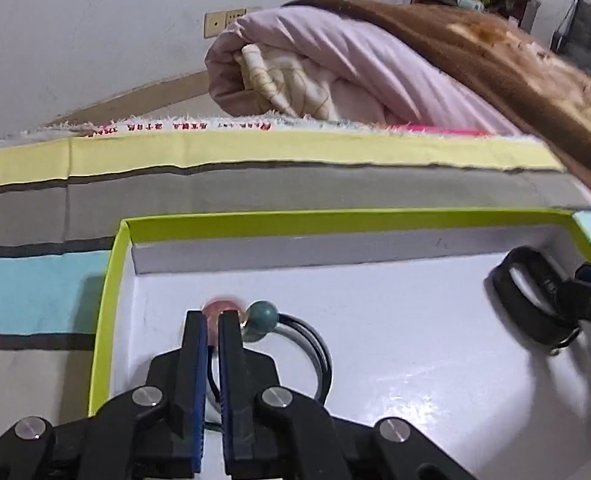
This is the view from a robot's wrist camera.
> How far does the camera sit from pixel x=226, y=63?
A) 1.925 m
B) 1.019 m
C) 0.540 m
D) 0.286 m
C) 0.540 m
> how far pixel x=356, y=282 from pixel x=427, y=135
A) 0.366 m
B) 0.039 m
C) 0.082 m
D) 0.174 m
D) 0.174 m
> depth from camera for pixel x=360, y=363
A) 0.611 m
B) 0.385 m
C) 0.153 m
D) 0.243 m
C) 0.153 m
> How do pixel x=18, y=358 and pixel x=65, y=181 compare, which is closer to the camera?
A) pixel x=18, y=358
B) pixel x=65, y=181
A) pixel x=18, y=358
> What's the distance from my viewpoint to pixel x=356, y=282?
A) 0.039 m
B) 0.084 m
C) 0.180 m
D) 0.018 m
C) 0.180 m
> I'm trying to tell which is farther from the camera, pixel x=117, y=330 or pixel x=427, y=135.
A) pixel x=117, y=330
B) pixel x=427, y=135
B) pixel x=427, y=135
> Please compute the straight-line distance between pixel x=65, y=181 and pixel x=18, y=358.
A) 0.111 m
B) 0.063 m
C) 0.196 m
A) 0.111 m
